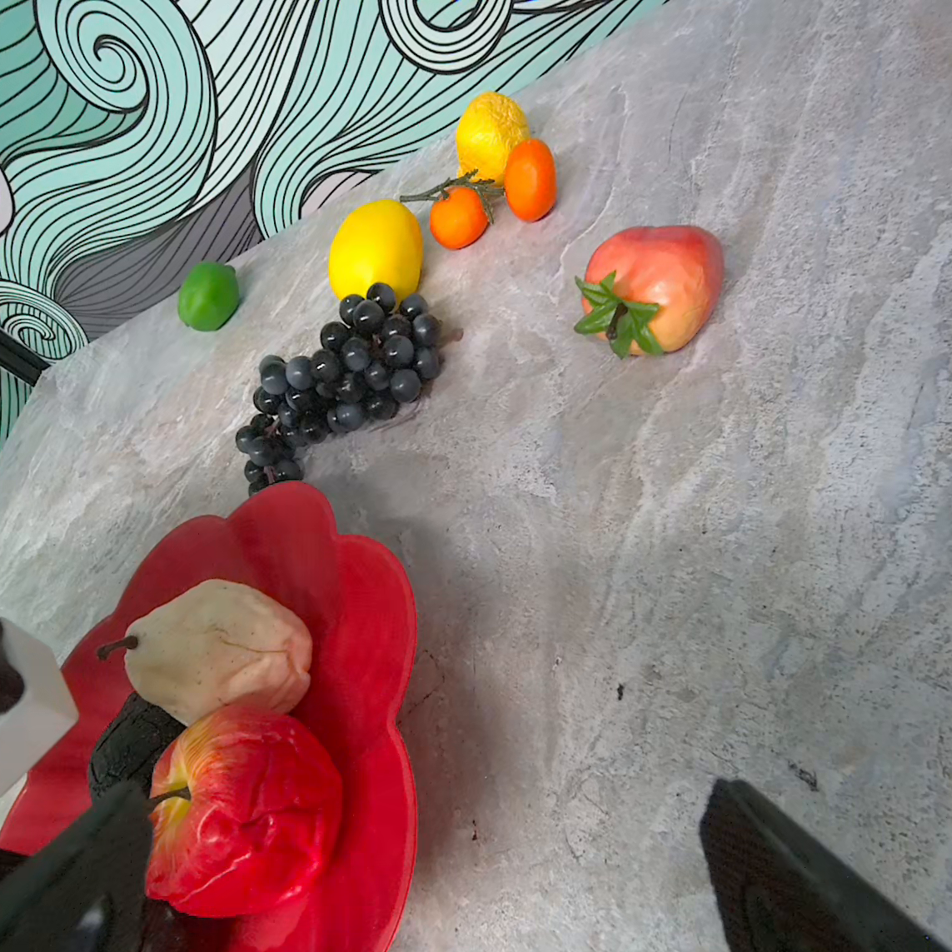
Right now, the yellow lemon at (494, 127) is 40 centimeters from the gripper tips.
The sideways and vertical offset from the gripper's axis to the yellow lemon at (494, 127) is 5 centimeters right and 13 centimeters up.
